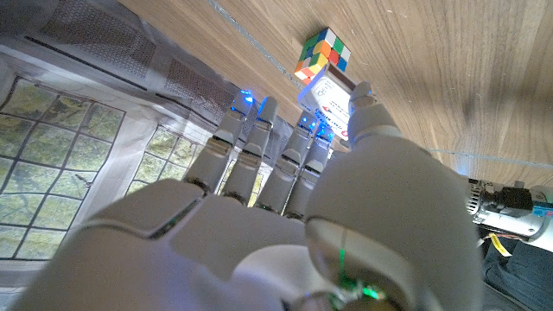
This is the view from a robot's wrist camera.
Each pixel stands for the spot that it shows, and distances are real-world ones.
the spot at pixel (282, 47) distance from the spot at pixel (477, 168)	599 mm
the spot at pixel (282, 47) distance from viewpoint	364 mm
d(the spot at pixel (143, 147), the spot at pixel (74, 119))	122 mm
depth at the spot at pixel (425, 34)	233 mm
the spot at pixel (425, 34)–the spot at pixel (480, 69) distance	90 mm
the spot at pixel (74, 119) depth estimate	382 mm
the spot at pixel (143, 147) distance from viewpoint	456 mm
